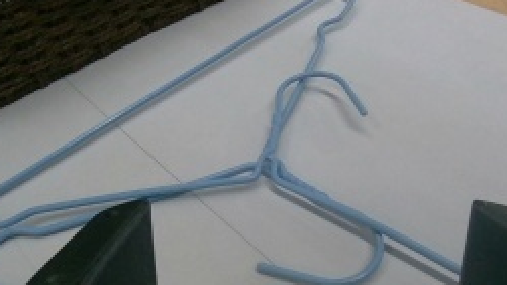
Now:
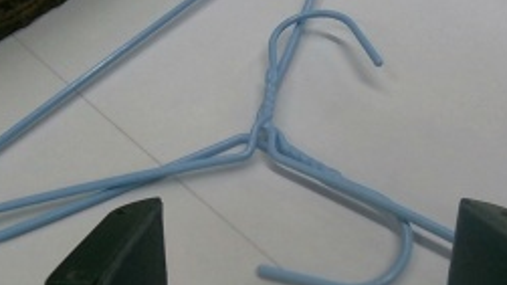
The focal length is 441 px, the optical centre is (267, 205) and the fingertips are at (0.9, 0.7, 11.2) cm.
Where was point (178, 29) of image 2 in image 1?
[202, 80]
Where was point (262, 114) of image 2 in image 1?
[266, 148]
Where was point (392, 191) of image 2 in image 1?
[371, 210]
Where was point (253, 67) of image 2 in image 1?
[262, 113]
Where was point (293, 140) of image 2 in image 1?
[292, 169]
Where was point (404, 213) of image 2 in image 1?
[379, 227]
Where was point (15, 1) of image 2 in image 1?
[70, 50]
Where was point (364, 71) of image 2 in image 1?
[352, 119]
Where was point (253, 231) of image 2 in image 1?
[254, 237]
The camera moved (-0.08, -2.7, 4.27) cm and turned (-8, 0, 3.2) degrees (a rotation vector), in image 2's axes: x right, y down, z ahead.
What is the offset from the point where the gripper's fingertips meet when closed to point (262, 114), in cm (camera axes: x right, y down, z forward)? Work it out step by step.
Match in image 1: (266, 148)
Lens distortion: small
Without the rotation = (266, 148) rotated by (8, 0, -3.2) degrees = (261, 84)
Disparity in y = 84 - 114 = -30 px
Pixels from centre = 84 - 205 = -121 px
Depth = (focal length * move down - pixels from centre * move ahead) / disparity = (441 * (-2.7) - (-121) * 4.27) / (-30) = (-1190.7 - (-516.67)) / (-30) = -674.03 / (-30) = 22.5 cm
Right of the camera = (x - centre x) * depth / focal length = (262 - 267) * 22.5 / 441 = -0.3 cm
Down from the camera = (y - centre y) * depth / focal length = (114 - 205) * 22.5 / 441 = -4.6 cm
Offset = (right, down, depth) - fingertips = (-0.3, -4.6, 22.5) - (0.9, 0.7, 11.2) = (-1.2, -5.3, 11.3) cm
Between the fingers? no
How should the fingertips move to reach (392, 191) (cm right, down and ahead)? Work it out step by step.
Match in image 1: (371, 210)
Lens distortion: small
Without the rotation = (371, 210) rotated by (8, 0, -3.2) degrees = (370, 142)
Disparity in y = 142 - 191 = -49 px
Pixels from centre = 142 - 205 = -63 px
Depth = (focal length * move down - pixels from centre * move ahead) / disparity = (441 * (-2.7) - (-63) * 4.27) / (-49) = (-1190.7 - (-269.01)) / (-49) = -921.69 / (-49) = 18.8 cm
Right of the camera = (x - centre x) * depth / focal length = (392 - 267) * 18.8 / 441 = 5.3 cm
Down from the camera = (y - centre y) * depth / focal length = (191 - 205) * 18.8 / 441 = -0.6 cm
Offset = (right, down, depth) - fingertips = (5.3, -0.6, 18.8) - (0.9, 0.7, 11.2) = (4.4, -1.3, 7.6) cm
Between the fingers? no
